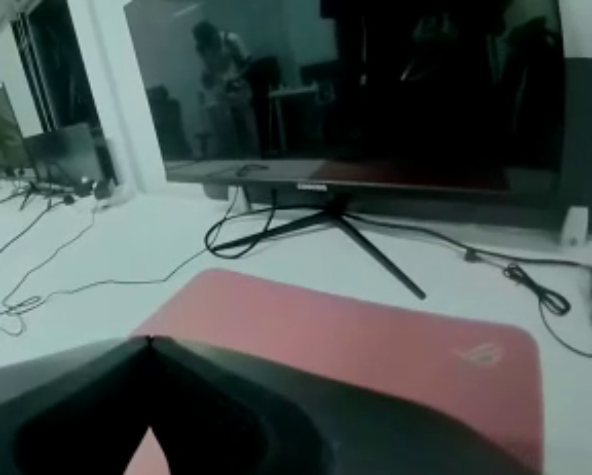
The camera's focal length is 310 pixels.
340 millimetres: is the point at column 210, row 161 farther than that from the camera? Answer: yes
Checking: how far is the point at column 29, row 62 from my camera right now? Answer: approx. 1073 millimetres
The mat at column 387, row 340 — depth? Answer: approx. 365 millimetres
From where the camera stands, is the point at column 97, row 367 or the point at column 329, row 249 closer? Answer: the point at column 97, row 367
